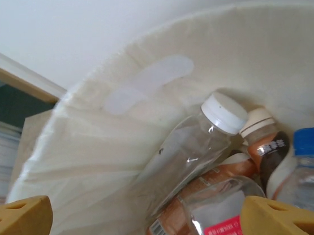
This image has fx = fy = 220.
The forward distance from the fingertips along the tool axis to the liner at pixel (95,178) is 4.0 in.
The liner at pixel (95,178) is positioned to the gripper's left.
